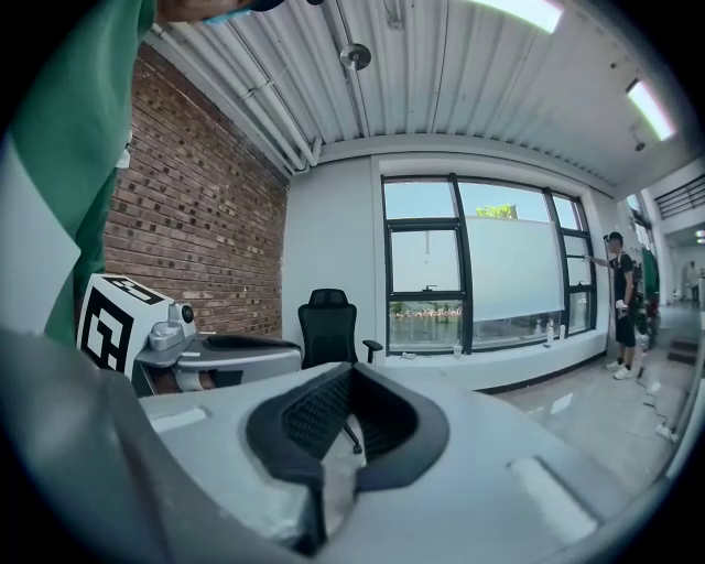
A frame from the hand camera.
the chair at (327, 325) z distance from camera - 5 ft.
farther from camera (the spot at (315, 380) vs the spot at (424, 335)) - The spot at (424, 335).
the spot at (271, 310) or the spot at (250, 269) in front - The spot at (250, 269).
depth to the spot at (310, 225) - 6 ft.
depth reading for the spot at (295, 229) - 6 ft.
